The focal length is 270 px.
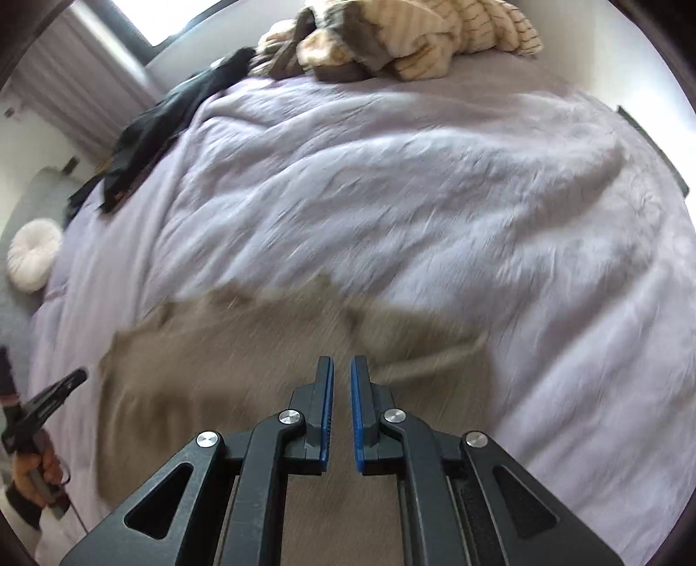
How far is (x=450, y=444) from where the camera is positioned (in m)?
0.069

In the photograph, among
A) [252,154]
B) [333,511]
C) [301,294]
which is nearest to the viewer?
[333,511]

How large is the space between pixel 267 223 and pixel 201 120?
1.432 feet

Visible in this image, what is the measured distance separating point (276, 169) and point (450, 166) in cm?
18.2

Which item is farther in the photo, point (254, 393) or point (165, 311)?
point (165, 311)

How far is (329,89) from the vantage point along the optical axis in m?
0.312

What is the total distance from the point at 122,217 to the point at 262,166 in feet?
1.438

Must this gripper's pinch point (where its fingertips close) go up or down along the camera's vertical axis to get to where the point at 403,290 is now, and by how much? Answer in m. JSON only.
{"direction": "up", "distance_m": 0.041}

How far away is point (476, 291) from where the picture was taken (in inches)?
6.55

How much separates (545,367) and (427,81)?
0.367 m

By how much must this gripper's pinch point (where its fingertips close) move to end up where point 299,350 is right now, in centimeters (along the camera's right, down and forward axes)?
(-3.2, 0.1, 5.8)

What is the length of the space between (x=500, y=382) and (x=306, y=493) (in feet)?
0.491

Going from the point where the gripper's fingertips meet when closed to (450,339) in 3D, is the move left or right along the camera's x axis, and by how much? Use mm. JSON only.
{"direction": "right", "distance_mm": 66}

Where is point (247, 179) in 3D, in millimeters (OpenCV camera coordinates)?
(-116, -141, 286)

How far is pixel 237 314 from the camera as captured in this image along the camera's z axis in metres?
0.219

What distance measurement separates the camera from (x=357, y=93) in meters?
0.292

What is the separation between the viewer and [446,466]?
0.207 ft

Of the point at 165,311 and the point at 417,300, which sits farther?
the point at 165,311

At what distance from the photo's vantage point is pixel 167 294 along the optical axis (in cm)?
28.3

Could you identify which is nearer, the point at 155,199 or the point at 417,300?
the point at 417,300

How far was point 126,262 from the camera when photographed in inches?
14.09

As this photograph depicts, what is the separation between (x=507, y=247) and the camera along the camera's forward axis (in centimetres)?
17.1

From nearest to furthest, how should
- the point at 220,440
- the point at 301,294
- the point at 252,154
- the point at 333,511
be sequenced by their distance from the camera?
the point at 220,440, the point at 333,511, the point at 301,294, the point at 252,154

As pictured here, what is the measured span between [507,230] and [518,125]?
0.158 metres

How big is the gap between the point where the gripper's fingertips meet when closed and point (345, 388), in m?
0.043

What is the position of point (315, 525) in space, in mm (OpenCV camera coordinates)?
(-20, 160, 137)

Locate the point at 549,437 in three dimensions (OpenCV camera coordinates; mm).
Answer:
(130, 89, 115)
